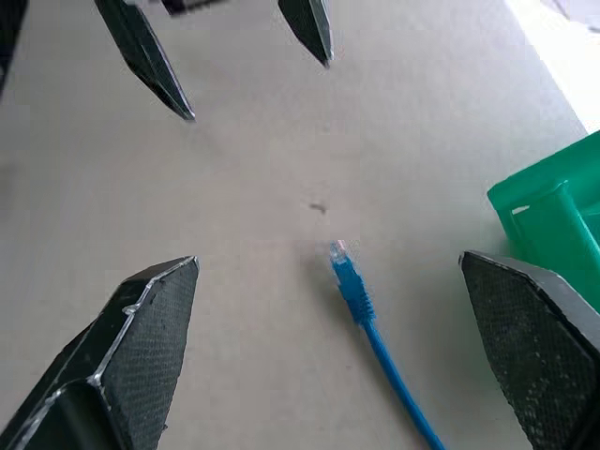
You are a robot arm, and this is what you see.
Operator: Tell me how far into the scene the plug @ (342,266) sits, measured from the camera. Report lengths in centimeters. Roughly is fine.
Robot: The depth is 18 centimeters.
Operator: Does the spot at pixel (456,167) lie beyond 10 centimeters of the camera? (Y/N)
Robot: Y
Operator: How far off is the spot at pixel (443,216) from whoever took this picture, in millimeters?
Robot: That's 200 millimeters.
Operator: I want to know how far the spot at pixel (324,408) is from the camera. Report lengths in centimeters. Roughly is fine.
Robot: Roughly 16 centimeters from the viewpoint.
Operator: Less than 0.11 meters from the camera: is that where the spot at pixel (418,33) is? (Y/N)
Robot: N
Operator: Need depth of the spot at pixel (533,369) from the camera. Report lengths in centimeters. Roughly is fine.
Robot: Its depth is about 7 centimeters.
